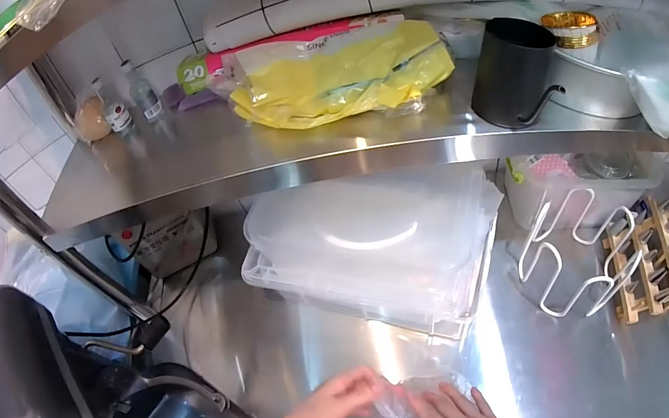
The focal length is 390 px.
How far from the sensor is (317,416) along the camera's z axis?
0.359m

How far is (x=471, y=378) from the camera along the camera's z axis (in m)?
1.208

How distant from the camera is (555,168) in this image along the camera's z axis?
1.983 ft

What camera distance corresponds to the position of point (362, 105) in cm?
40.4

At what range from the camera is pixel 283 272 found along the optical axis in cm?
59.4

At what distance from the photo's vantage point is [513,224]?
67.0 cm

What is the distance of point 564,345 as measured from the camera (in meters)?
0.551

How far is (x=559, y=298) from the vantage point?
1.907ft

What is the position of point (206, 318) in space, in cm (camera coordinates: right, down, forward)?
(-35.5, 27.8, 98.9)

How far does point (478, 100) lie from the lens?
0.387 meters
